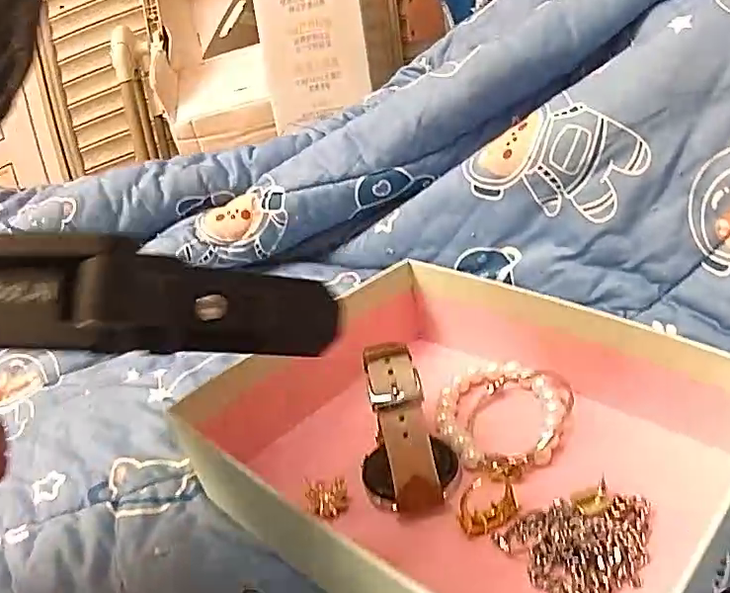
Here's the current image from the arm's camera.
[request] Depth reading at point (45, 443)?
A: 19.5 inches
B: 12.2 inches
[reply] B
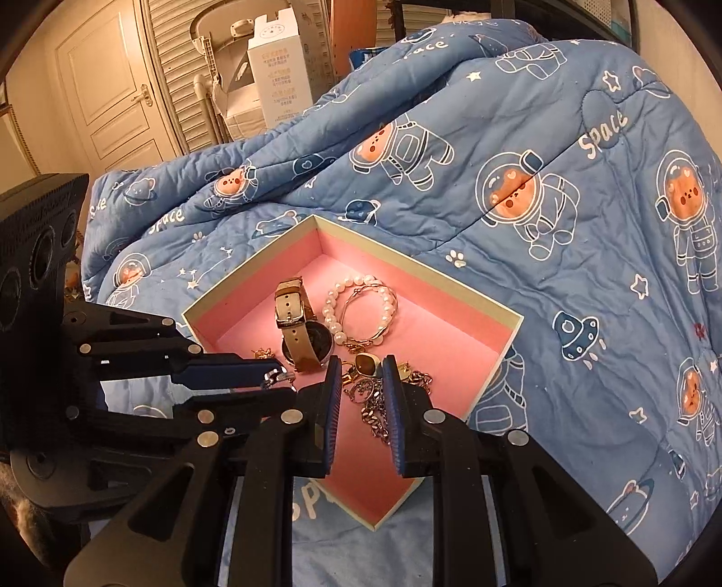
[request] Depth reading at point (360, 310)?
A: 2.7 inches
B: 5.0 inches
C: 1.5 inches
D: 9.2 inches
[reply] D
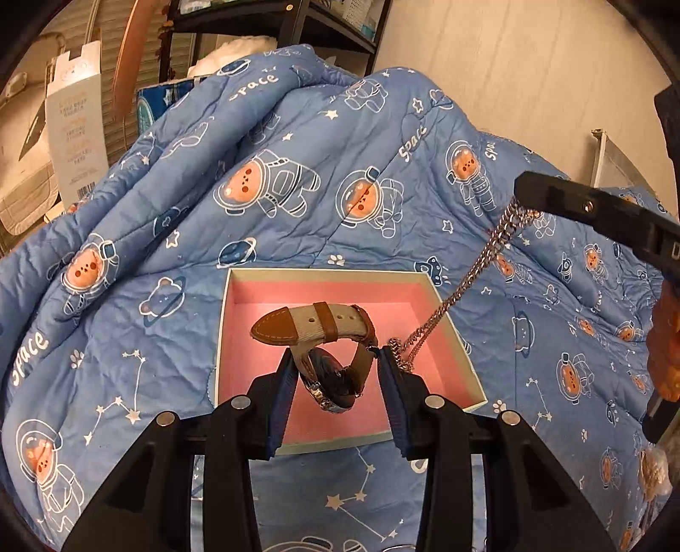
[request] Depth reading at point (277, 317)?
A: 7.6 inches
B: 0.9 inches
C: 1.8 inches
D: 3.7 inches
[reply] D
